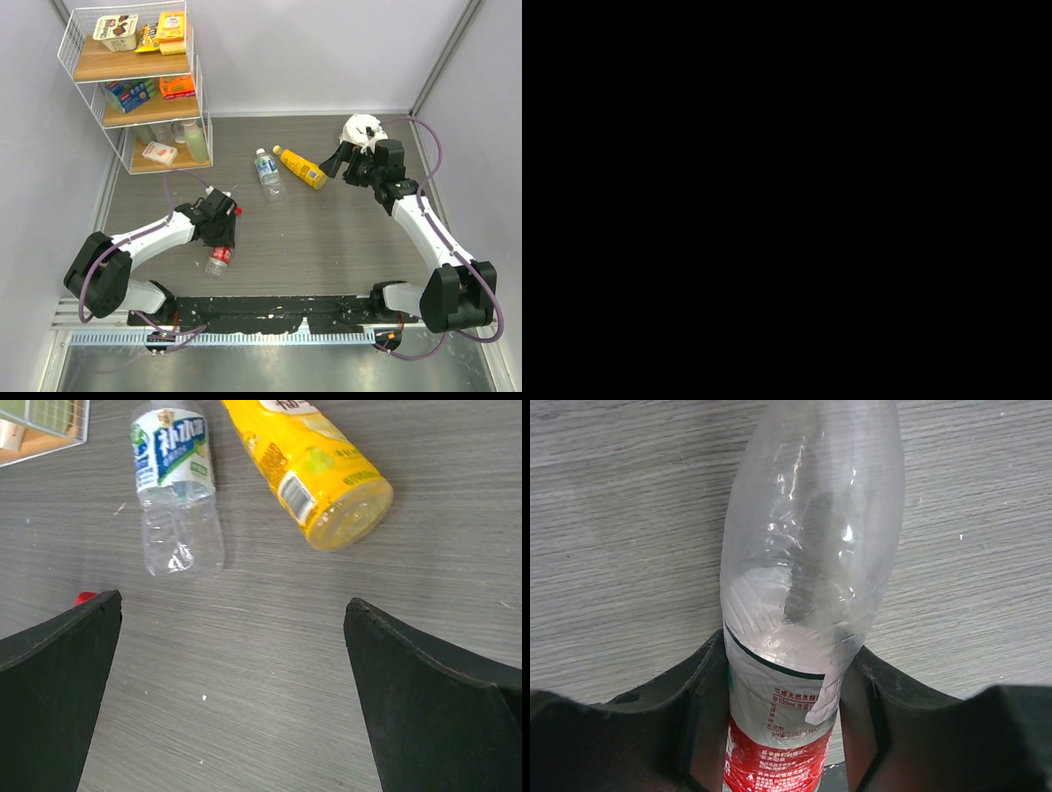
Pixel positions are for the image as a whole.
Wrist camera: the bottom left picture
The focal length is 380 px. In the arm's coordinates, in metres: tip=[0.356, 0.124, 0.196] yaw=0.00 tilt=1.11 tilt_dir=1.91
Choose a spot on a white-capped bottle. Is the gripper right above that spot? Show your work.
White-capped bottle: pixel (175, 488)
Going straight down, the gripper lands at: (362, 605)
Offset right in the picture ≈ -0.138 m
Offset up in the picture ≈ 0.100 m
Picture right, in the arm's axes = (cos(yaw), sin(yaw)) = (cos(0.00), sin(0.00)) = (1.000, 0.000)
Picture up, in the arm's axes = (-sin(yaw), cos(yaw)) = (0.000, 1.000)
Move = offset right * picture right + offset up * picture up = -0.138 * (1.000, 0.000) + 0.100 * (0.000, 1.000) = (-0.138, 0.100) m
Goal = tip + move = (0.356, 0.124) + (-0.138, 0.100) = (0.218, 0.224) m
Distance to move = sqrt((-0.138)^2 + 0.100^2) = 0.170 m
Lined up (within 0.02 m)? 0.170 >= 0.02, so no
